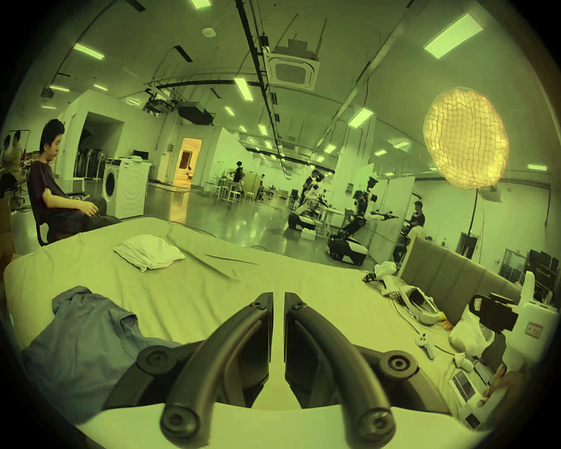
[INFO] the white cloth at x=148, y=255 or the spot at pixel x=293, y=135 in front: the white cloth at x=148, y=255
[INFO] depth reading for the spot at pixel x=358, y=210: 2.67 meters
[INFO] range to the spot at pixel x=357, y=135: 5.30 meters
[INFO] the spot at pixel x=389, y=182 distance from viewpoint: 3.00 meters
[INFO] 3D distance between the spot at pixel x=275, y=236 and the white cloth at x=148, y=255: 2.75 meters
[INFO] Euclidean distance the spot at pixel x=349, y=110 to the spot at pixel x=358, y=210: 4.80 meters
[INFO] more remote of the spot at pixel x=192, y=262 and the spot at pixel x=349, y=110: the spot at pixel x=349, y=110
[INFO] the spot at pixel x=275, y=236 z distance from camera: 3.21 meters
